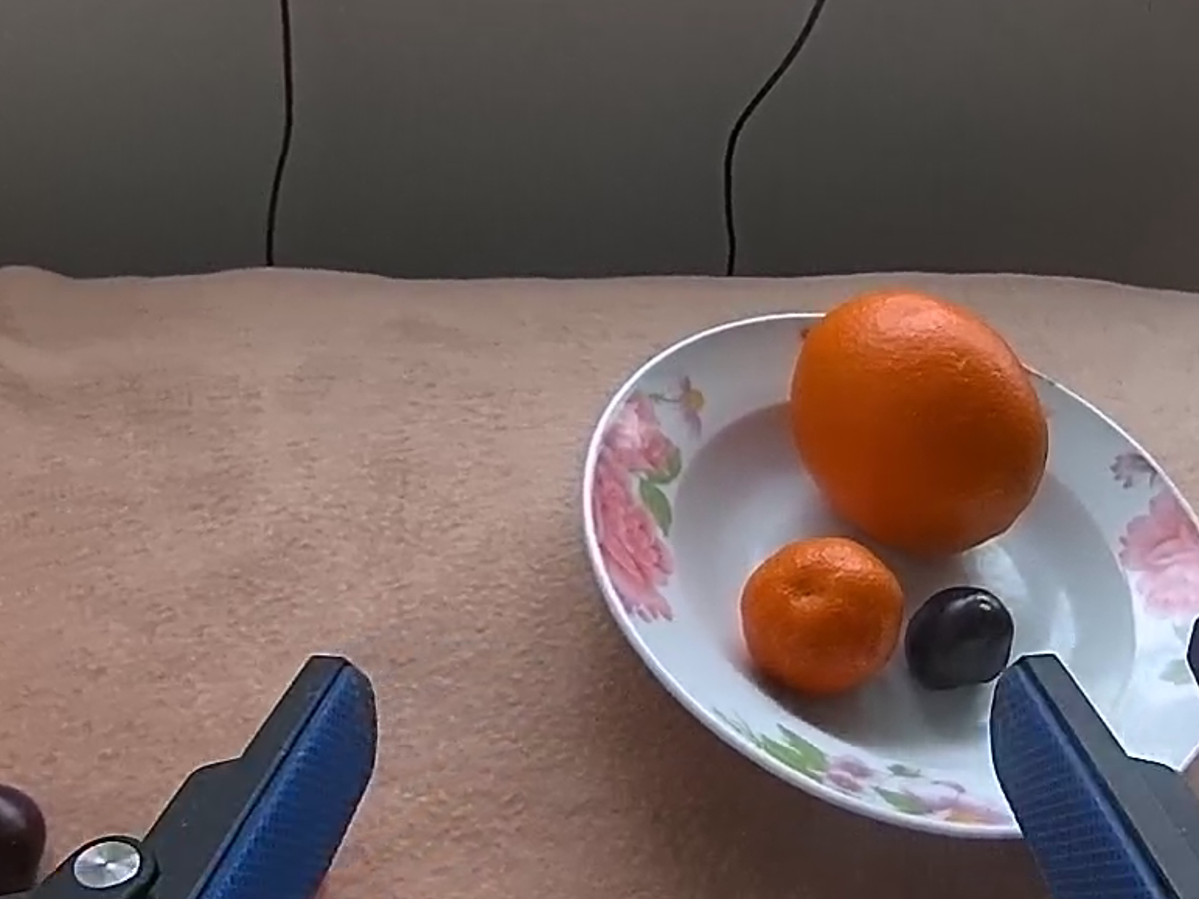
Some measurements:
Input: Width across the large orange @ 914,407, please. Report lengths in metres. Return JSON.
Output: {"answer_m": 0.063}
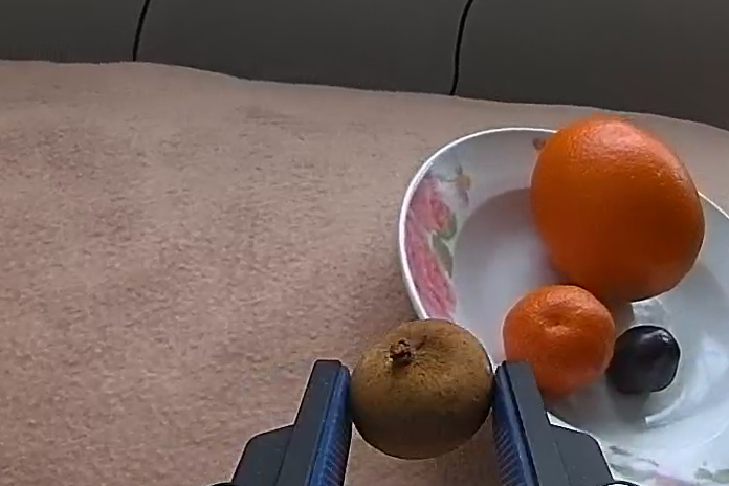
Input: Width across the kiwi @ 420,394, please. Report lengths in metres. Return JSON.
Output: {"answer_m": 0.025}
